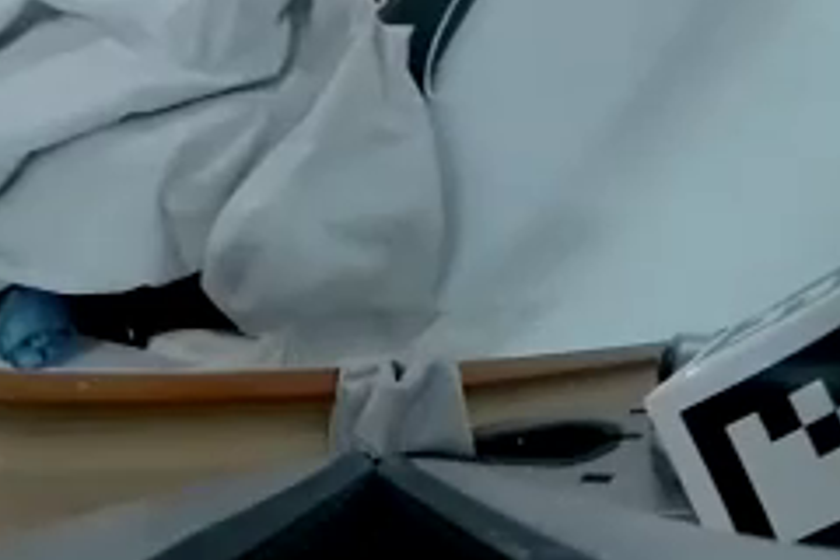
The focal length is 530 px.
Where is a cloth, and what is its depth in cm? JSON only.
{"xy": [400, 400], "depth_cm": 21.5}
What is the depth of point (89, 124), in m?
0.38
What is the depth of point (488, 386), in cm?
27.1
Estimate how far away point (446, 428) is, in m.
0.21
